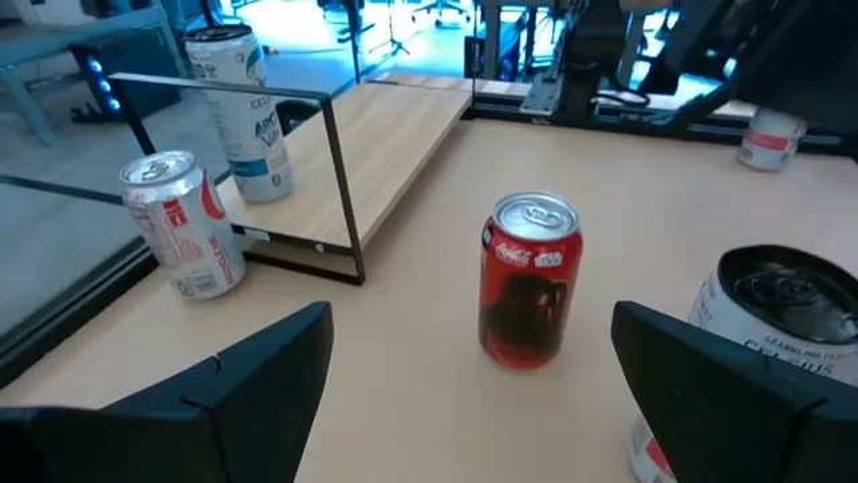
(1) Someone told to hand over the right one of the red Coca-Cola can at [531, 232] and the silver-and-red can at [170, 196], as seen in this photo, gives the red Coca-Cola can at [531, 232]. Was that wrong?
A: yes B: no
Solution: B
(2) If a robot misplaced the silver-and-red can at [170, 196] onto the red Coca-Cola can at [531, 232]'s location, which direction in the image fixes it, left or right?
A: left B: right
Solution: A
